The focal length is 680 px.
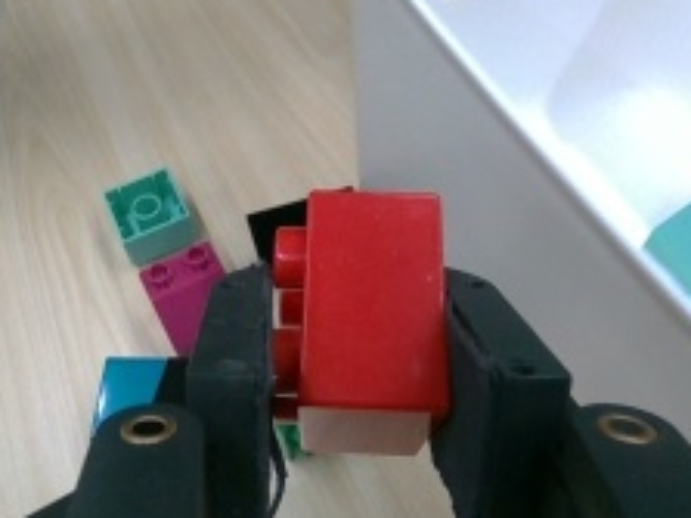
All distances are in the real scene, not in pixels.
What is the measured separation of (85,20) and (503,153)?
33.5cm

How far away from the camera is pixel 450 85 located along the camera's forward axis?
0.527 feet

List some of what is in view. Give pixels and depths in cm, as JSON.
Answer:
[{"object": "brick", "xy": [373, 314], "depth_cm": 9.3}]

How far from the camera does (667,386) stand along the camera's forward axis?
13.1 cm

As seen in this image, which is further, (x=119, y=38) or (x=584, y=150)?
(x=119, y=38)

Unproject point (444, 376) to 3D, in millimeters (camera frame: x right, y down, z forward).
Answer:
(13, 16, 90)

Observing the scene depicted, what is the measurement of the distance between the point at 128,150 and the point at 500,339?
295 millimetres

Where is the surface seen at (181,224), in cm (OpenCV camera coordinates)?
(-7.1, -1.5, 28.7)

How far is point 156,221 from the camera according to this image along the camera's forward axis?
0.29 metres

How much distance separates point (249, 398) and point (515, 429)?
0.098 ft

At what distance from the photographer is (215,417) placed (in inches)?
2.88

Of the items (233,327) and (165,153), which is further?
(165,153)

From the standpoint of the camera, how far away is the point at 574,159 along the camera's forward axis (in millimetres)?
323

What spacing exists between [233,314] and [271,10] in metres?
0.34

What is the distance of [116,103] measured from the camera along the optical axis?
14.05 inches

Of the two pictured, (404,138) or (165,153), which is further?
(165,153)

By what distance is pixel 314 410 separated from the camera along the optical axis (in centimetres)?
8.8

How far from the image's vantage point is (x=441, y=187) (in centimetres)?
19.6
